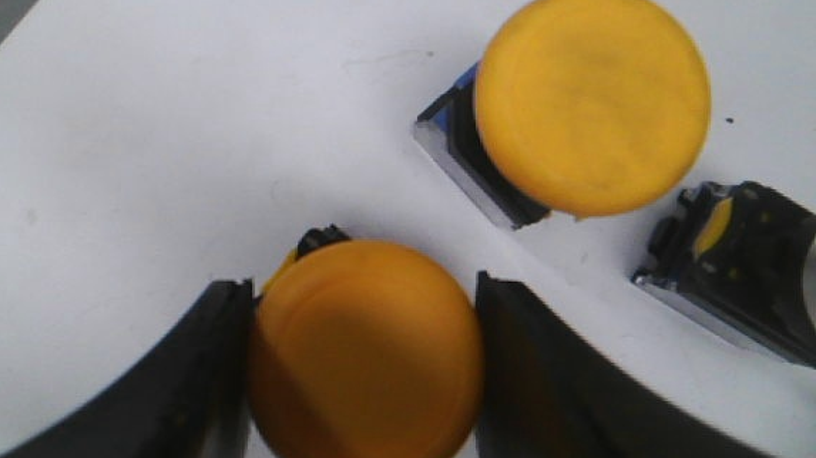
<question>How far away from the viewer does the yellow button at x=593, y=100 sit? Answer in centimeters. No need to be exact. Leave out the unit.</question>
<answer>11</answer>
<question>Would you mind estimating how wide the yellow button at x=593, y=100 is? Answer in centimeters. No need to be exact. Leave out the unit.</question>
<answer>4</answer>
